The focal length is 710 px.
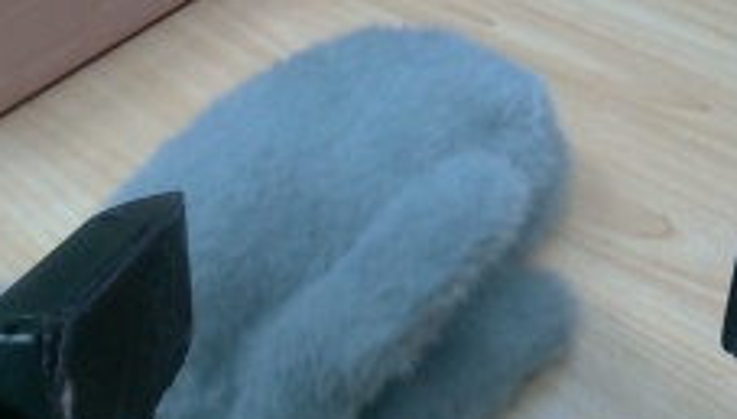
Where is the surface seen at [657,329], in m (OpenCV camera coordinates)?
(0.085, 0.036, 0.206)

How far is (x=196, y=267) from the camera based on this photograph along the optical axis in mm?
159

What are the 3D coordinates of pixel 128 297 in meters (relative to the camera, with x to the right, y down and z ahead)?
(-0.027, 0.010, 0.080)

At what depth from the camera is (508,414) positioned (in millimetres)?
193

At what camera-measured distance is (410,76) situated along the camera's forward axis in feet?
0.64

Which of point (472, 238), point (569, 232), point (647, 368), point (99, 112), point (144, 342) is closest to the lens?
point (144, 342)

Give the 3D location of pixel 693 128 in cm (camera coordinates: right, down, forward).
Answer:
(12.1, -3.0, 25.9)

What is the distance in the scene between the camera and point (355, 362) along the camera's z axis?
14.3 cm

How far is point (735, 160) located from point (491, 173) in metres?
0.14

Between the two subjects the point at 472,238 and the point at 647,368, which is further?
the point at 647,368

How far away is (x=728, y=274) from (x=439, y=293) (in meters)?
0.12

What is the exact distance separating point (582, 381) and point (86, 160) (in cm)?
19.8

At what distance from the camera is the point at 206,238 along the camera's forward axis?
0.16 metres

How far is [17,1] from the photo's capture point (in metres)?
0.27

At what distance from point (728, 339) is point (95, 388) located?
0.08 m

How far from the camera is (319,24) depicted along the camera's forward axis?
322 mm

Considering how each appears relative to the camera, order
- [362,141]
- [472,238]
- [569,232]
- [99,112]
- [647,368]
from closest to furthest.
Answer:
[472,238] → [362,141] → [647,368] → [569,232] → [99,112]

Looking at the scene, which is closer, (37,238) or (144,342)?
(144,342)

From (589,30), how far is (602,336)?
6.06 inches

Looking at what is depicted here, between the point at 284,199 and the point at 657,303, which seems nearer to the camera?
the point at 284,199

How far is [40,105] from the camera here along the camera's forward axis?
0.30m

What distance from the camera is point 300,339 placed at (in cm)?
14.9
